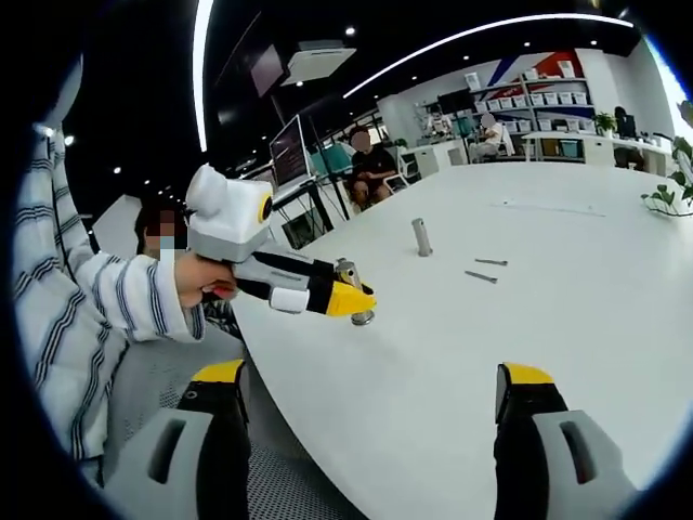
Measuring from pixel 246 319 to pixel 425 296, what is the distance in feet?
1.159

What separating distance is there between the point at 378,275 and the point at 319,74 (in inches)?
150.49

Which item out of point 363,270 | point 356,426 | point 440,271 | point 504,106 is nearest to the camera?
point 356,426

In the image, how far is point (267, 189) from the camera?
18.4 centimetres

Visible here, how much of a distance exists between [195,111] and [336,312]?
3747 millimetres

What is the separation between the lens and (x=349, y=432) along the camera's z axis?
0.165 m

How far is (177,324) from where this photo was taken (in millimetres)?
156

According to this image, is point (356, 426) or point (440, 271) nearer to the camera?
point (356, 426)

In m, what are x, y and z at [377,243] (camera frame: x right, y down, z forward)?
(0.036, -0.049, 0.516)

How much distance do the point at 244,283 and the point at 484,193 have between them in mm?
638

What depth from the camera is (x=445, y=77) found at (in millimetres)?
3774

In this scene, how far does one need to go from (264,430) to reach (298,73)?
376.3 cm

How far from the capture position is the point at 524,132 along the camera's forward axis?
10.756 feet

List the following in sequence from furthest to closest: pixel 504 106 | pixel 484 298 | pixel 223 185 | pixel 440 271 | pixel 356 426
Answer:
1. pixel 504 106
2. pixel 440 271
3. pixel 484 298
4. pixel 356 426
5. pixel 223 185

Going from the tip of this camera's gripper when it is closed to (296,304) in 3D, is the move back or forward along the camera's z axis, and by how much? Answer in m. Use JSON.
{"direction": "forward", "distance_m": 0.058}

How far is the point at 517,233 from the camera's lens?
1.108 ft

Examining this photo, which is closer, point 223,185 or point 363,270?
point 223,185

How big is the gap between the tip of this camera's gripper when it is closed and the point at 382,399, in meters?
0.092

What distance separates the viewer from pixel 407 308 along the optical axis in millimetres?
292

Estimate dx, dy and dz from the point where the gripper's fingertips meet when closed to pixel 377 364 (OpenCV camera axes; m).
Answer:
(0.013, 0.045, 0.103)

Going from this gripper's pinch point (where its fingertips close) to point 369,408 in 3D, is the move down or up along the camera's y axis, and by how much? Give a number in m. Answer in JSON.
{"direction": "down", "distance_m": 0.072}

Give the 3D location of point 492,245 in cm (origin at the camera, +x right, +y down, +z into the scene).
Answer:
(21.9, -3.3, 33.9)

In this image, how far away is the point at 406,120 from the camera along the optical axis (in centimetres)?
486.5

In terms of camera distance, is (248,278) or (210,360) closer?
(248,278)

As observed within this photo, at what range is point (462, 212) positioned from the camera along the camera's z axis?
1.640 ft

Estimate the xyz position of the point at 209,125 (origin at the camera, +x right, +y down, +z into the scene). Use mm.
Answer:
(-2577, -2367, 2687)

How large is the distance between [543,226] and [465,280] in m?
0.213
